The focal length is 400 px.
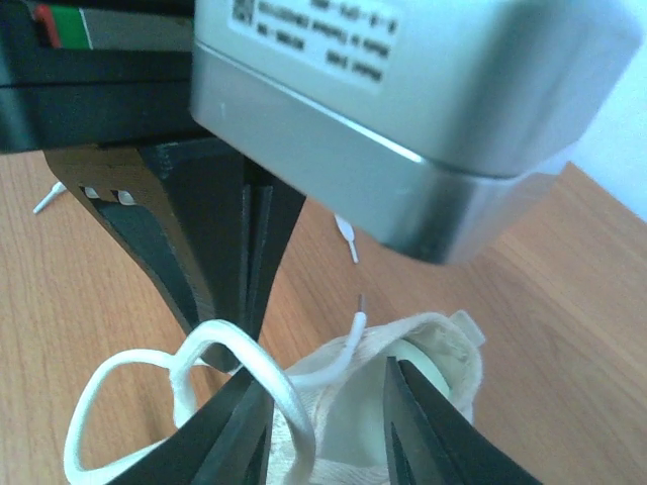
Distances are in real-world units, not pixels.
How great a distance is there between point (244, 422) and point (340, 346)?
0.098 metres

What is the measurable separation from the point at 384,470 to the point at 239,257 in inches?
3.36

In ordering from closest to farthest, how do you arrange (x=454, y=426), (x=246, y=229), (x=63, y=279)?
(x=454, y=426) → (x=246, y=229) → (x=63, y=279)

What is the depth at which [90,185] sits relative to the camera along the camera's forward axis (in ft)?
0.329

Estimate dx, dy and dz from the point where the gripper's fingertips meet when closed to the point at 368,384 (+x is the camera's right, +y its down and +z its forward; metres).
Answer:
(0.018, 0.027, 0.072)

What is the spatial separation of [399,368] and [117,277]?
205mm

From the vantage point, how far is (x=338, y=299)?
10.08 inches

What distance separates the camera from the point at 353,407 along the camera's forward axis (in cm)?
15.8

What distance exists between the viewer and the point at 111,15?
0.061 meters

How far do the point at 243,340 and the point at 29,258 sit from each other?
21.1cm

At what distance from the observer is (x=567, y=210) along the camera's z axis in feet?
1.184

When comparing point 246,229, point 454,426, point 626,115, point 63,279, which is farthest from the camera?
point 626,115

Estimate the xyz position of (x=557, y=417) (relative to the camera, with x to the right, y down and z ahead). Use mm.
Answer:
(139, 105, 233)

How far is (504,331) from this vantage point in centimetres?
26.4

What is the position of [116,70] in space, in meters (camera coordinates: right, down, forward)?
(-0.033, -0.027, 0.063)

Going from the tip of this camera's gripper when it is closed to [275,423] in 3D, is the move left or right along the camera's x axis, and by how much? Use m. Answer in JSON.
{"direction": "left", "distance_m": 0.018}

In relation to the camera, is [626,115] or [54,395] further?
[626,115]

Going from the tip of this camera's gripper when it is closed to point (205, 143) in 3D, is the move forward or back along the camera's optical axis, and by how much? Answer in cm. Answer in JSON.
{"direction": "back", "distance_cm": 1.8}

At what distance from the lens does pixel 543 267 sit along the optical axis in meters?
0.309

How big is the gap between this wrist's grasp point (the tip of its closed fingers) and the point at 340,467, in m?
0.048

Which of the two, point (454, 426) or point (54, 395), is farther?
point (54, 395)

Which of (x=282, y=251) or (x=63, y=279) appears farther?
(x=63, y=279)

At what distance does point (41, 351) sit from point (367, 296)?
0.609 feet

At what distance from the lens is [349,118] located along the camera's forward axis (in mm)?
37

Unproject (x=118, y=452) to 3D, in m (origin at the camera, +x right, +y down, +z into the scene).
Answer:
(-0.095, 0.098, 0.181)

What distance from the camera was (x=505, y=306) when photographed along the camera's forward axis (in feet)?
0.913

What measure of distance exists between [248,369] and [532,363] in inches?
9.07
